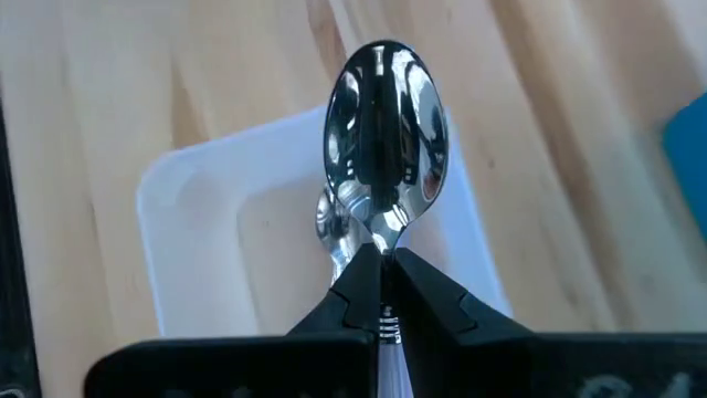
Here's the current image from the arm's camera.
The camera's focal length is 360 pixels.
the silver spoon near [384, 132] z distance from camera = 10 centimeters
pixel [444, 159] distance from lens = 11 centimeters
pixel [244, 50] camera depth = 21 centimeters
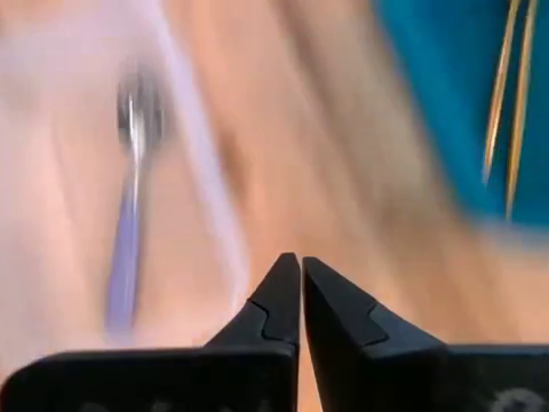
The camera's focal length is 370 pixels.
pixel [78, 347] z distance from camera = 24 centimeters
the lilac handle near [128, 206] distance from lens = 24 centimeters
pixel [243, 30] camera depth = 24 centimeters
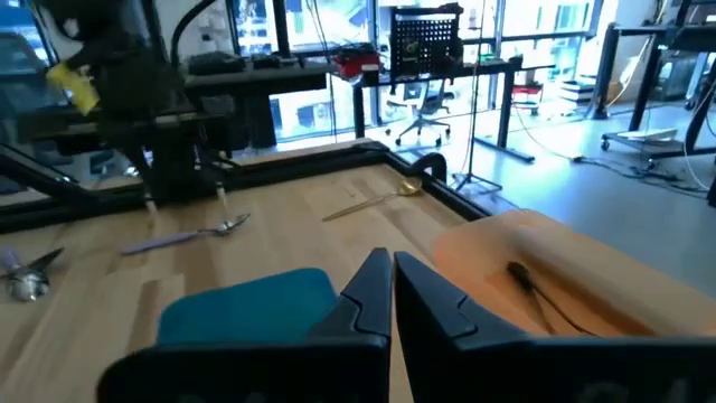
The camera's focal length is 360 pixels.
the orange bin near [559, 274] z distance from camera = 36 centimeters
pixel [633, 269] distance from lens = 30 centimeters
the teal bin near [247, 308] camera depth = 30 centimeters
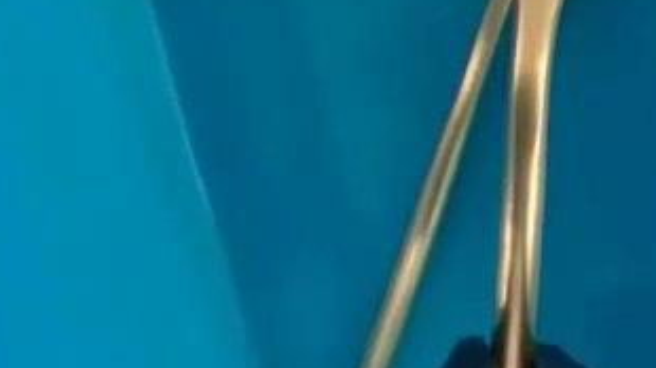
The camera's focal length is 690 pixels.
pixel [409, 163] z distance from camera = 14 centimeters
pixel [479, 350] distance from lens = 10 centimeters
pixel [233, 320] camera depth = 16 centimeters
